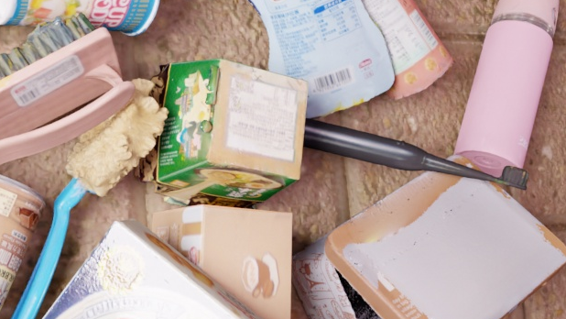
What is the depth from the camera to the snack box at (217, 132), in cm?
65.7
